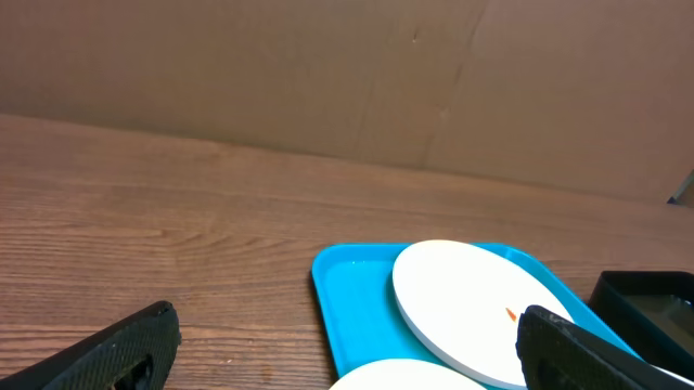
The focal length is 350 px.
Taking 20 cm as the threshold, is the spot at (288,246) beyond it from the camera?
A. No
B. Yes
B

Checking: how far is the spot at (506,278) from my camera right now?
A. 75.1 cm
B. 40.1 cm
B

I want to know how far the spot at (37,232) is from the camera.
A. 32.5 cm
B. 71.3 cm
A

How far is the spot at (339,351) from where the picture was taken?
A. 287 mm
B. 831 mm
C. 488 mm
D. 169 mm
A

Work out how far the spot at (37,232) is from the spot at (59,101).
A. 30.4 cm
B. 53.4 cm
A

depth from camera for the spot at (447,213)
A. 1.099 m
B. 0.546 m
B

